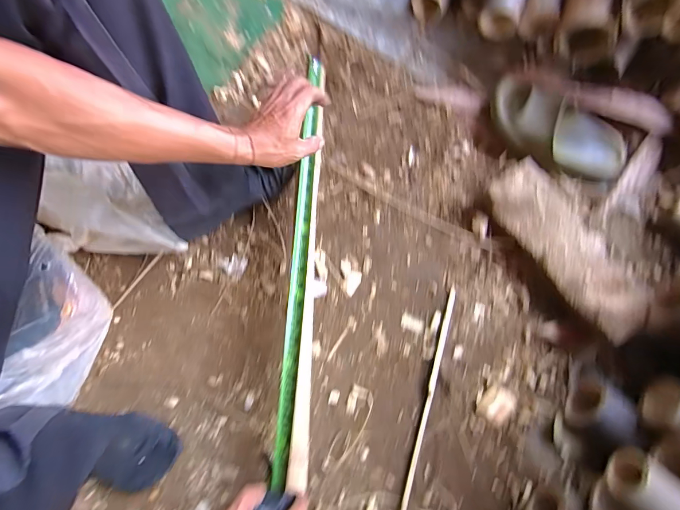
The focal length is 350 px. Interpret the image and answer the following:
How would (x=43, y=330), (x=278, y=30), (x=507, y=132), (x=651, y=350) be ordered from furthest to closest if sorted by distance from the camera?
(x=278, y=30) > (x=507, y=132) > (x=651, y=350) > (x=43, y=330)

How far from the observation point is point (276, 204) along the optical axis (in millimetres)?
596

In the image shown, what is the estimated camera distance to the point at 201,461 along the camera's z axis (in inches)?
20.35

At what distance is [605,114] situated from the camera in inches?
23.58

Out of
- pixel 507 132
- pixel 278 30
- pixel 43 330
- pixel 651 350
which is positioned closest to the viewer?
pixel 43 330

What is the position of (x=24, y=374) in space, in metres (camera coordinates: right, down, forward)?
(-0.403, 0.153, 0.448)

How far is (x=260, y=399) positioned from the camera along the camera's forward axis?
536 mm

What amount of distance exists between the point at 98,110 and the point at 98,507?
21.12 inches

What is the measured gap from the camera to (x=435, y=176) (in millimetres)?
611

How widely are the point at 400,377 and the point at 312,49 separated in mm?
607

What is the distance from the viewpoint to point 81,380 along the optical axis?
514mm

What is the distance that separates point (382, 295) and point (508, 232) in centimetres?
23.1

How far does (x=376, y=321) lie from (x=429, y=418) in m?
0.17

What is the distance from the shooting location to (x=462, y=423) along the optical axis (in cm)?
53.6

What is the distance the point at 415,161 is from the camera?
0.62m

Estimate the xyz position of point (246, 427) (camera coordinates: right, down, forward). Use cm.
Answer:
(-14.0, 25.7, 52.2)

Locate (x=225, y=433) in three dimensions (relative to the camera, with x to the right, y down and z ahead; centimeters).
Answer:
(-17.0, 26.6, 52.2)

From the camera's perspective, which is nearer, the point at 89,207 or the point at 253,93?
the point at 89,207

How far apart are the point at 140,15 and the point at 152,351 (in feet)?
1.47

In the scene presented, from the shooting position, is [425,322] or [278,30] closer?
[425,322]

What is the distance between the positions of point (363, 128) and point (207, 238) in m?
0.33

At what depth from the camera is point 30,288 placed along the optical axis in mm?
446

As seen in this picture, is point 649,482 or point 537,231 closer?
point 649,482
